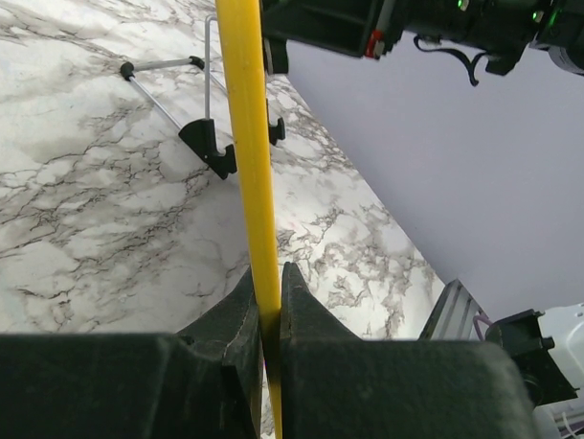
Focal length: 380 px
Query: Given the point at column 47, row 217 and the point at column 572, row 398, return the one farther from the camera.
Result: That's the point at column 572, row 398.
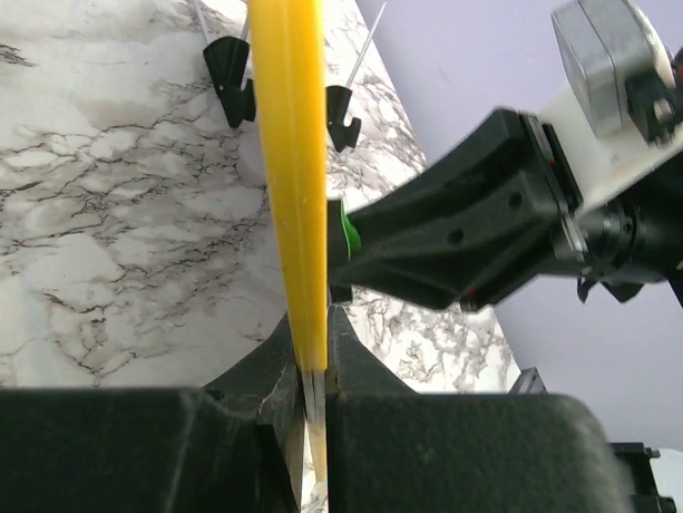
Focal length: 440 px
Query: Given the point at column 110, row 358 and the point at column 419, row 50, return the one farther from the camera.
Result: That's the point at column 419, row 50.
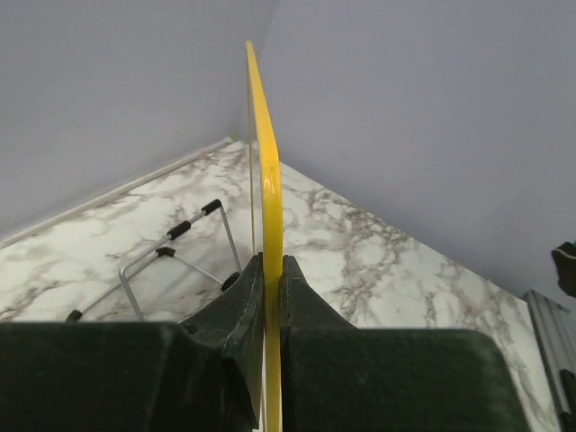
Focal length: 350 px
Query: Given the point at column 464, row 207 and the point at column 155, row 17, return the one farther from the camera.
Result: That's the point at column 464, row 207.
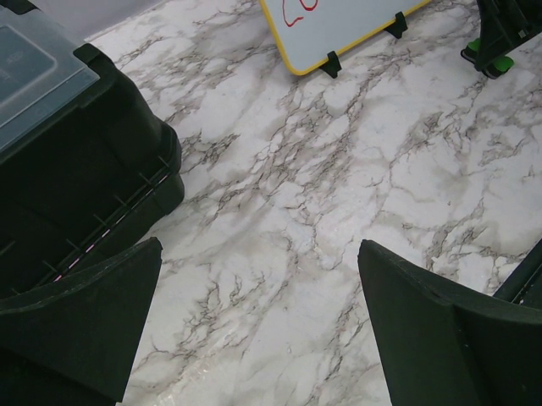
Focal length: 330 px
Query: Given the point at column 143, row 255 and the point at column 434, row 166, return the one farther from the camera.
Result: That's the point at column 434, row 166.
